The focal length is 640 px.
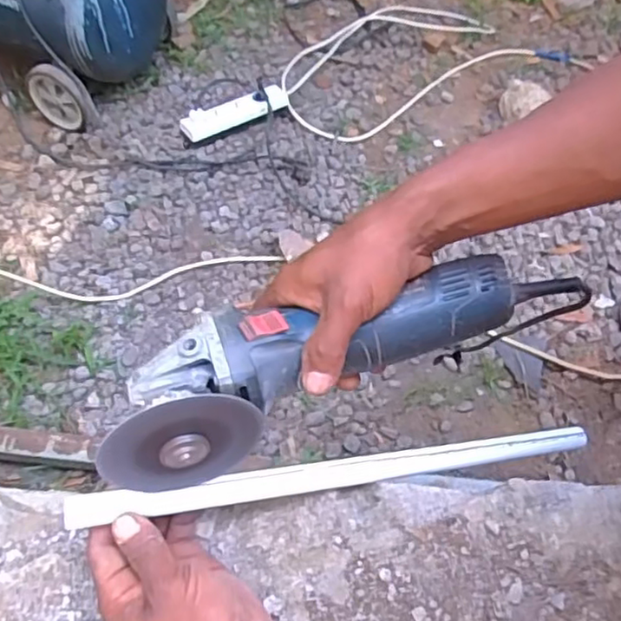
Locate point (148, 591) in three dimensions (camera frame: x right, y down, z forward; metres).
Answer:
(-0.095, 0.165, 0.378)

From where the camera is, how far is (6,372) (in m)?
1.023

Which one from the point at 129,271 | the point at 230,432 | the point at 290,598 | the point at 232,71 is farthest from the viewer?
the point at 232,71

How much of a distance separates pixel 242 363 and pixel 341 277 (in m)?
0.080

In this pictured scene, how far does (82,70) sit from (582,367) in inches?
44.04

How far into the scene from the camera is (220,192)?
1.279m

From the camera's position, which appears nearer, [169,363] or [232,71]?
[169,363]

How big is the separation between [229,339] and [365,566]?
7.62 inches

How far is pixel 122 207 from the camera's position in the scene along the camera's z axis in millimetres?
1254

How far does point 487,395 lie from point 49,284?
78.3 cm

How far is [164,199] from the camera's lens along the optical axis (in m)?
1.260

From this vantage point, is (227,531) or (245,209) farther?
(245,209)

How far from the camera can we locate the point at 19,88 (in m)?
1.415

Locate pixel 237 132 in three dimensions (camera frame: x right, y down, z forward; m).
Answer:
(-0.155, -0.377, 1.361)

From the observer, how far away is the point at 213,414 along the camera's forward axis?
0.377 m

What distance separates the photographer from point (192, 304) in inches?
44.96

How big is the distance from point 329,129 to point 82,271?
0.613m

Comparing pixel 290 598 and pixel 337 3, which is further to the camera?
pixel 337 3

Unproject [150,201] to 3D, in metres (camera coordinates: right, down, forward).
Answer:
(-0.313, -0.213, 1.259)

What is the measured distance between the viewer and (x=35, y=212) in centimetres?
125.2

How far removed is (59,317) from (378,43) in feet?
3.363

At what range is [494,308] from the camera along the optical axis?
0.434 m

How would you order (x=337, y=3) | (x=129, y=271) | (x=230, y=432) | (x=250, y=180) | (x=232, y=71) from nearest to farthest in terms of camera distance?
(x=230, y=432) → (x=129, y=271) → (x=250, y=180) → (x=232, y=71) → (x=337, y=3)
